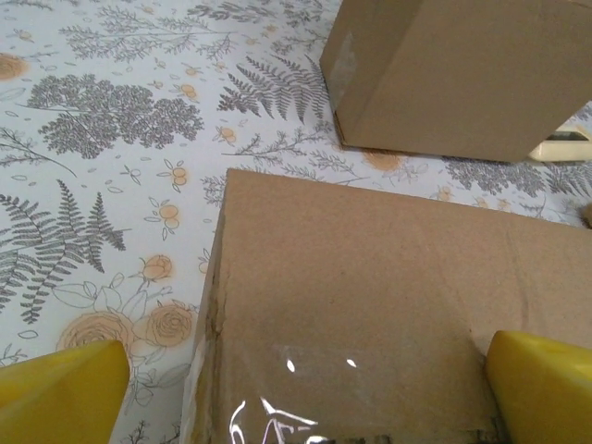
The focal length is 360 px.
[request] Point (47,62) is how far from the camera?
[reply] 30.1 cm.
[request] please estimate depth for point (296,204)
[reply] 11.1 cm.
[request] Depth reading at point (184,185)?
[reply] 28.1 cm.
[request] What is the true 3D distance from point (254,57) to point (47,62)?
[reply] 18.9 cm.
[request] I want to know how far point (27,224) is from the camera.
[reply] 23.2 cm.
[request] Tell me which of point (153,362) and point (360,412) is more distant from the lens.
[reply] Point (153,362).
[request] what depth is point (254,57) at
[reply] 38.5 cm.
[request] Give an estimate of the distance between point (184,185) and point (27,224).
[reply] 10.5 cm.
